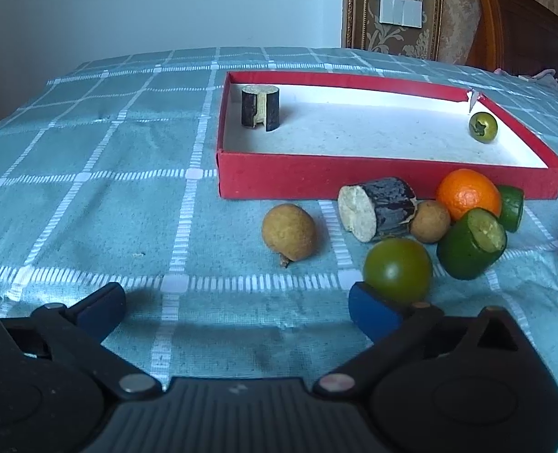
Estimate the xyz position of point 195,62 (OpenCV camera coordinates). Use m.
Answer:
(-0.125, -0.252, 0.469)

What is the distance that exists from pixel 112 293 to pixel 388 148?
0.243 meters

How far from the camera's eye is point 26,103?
0.372 meters

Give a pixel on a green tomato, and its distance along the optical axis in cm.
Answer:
(397, 268), 14.0 cm

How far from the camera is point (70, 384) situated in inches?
2.07

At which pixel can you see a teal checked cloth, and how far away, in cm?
(88, 169), 23.5 cm

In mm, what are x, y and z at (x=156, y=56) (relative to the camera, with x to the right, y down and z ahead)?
(-226, -321, 554)

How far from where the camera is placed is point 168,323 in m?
0.141

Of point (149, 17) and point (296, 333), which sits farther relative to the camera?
point (149, 17)

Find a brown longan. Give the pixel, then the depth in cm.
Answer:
(290, 232), 16.4 cm

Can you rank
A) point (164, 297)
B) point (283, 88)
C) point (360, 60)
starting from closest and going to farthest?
point (164, 297)
point (283, 88)
point (360, 60)

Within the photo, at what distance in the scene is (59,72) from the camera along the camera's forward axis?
0.646m

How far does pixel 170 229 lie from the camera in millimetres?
191

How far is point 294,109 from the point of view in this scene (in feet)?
1.074

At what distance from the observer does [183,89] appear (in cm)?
38.4

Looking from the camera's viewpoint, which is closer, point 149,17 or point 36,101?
point 36,101

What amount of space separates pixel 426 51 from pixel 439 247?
3.330 ft

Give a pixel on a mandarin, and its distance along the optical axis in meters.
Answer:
[468, 193], 0.177 meters

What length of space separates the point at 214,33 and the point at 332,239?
76.6 cm

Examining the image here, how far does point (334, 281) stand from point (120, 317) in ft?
0.335

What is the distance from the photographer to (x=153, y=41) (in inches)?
27.65
